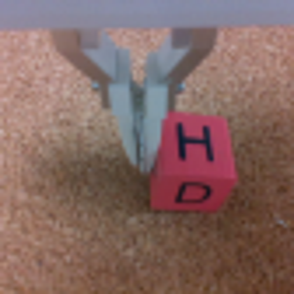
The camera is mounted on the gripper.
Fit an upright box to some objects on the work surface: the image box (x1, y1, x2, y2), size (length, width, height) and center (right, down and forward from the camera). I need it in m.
- red letter block: [150, 112, 238, 214]; [0.037, 0.035, 0.038]; [0.021, 0.010, 0.183] m

